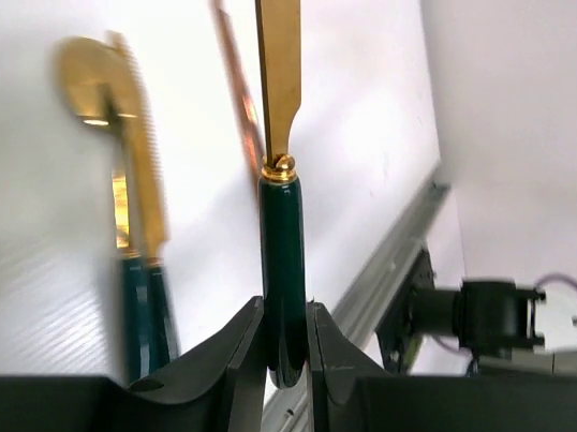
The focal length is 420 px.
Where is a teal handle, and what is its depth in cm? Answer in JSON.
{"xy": [281, 217], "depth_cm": 10.2}
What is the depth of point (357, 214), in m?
0.431
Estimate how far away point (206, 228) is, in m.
0.256
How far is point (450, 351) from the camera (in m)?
0.727
